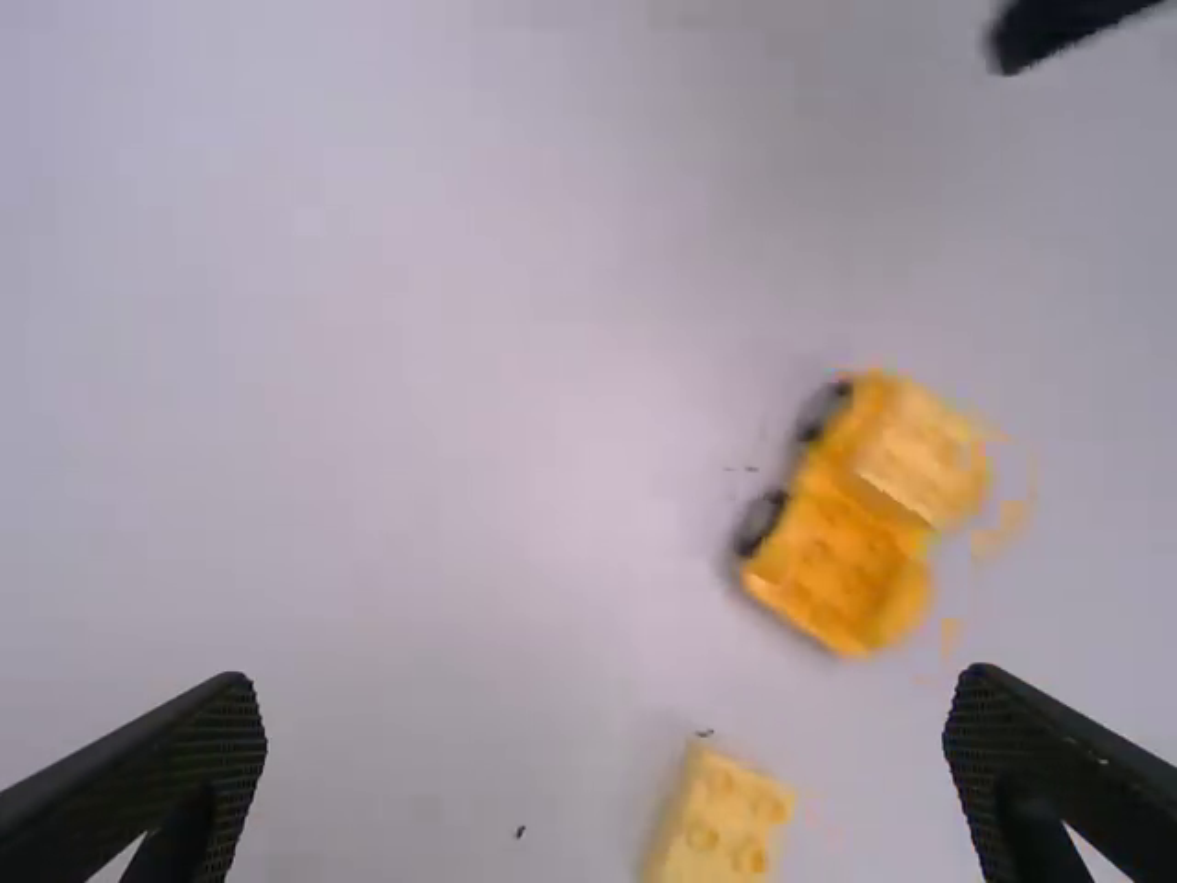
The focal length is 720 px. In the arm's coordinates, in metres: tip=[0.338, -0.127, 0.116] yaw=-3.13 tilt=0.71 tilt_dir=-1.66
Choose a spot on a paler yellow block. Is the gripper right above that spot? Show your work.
Paler yellow block: pixel (725, 817)
Where the gripper would land: (569, 664)
Error right in the picture ≈ 0.047 m
Error up in the picture ≈ -0.045 m
Picture right, in the arm's axes = (cos(yaw), sin(yaw)) = (cos(-3.13), sin(-3.13)) = (-1.000, -0.012)
Picture up, in the arm's axes = (-sin(yaw), cos(yaw)) = (0.012, -1.000)
Move = error right × picture right + error up × picture up = 0.047 × (-1.000, -0.012) + (-0.045) × (0.012, -1.000) = (-0.048, 0.044) m
Goal = tip + move = (0.338, -0.127) + (-0.048, 0.044) = (0.290, -0.083) m
Distance to move = √((-0.048)² + 0.044²) = 0.065 m
Lined up (within 0.02 m)? 0.065 ≥ 0.02, so no
